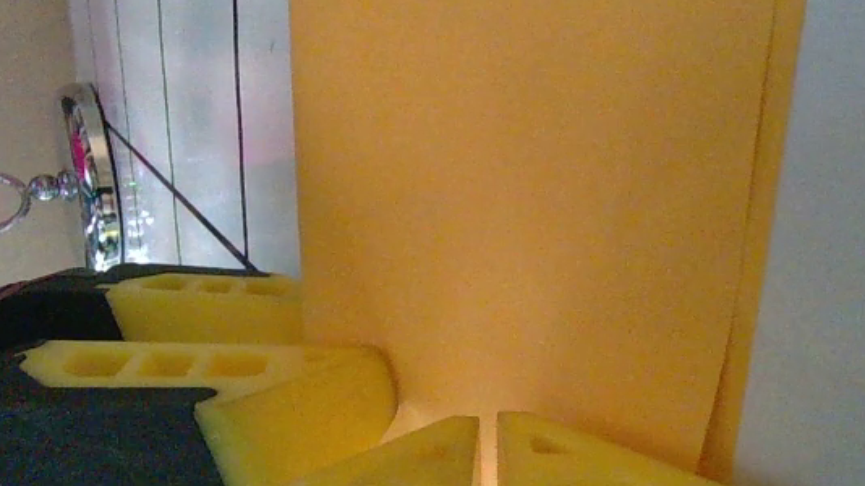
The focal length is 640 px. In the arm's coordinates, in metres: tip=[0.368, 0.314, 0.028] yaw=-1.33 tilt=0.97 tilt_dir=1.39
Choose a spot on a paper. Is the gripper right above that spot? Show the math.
Paper: pixel (538, 138)
Spot straight below the gripper: (553, 421)
Gap right in the picture ≈ 0.000 m
Gap up in the picture ≈ 0.044 m
Picture right, in the arm's axes = (cos(yaw), sin(yaw)) = (cos(-1.33), sin(-1.33)) = (0.238, -0.971)
Picture up, in the arm's axes = (-sin(yaw), cos(yaw)) = (0.971, 0.238)
Move = gap right * picture right + gap up * picture up = 0.000 * (0.238, -0.971) + 0.044 * (0.971, 0.238) = (0.043, 0.010) m
Target = tip + move = (0.368, 0.314) + (0.043, 0.010) = (0.411, 0.324) m
Length of the move = sqrt(0.043^2 + 0.010^2) = 0.044 m
Lined up (within 0.02 m)? 0.044 >= 0.02, so no
